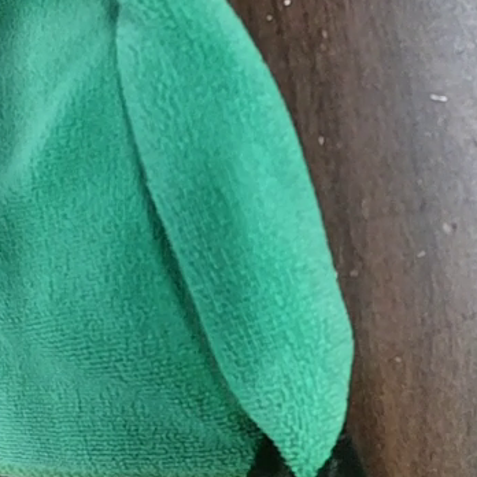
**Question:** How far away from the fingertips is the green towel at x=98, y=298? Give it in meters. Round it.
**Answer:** approx. 0.06 meters

